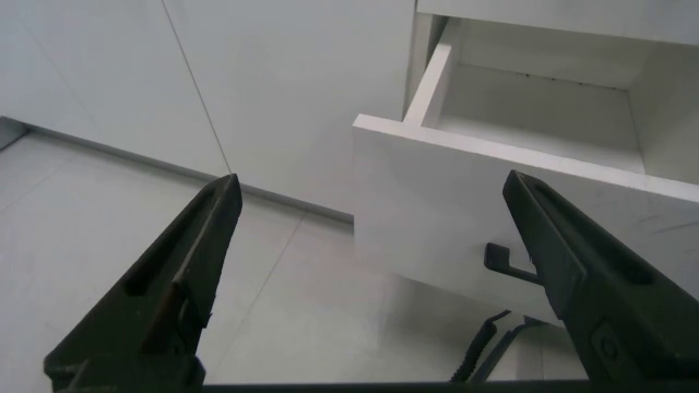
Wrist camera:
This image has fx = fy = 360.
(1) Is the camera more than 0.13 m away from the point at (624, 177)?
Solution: Yes
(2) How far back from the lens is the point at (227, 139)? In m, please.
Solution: 0.771 m
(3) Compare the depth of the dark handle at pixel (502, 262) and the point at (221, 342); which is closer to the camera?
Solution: The dark handle at pixel (502, 262)
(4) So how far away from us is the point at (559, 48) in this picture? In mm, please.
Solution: 552 mm
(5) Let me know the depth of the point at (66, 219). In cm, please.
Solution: 98.2 cm
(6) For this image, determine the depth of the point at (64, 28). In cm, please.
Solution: 69.3 cm
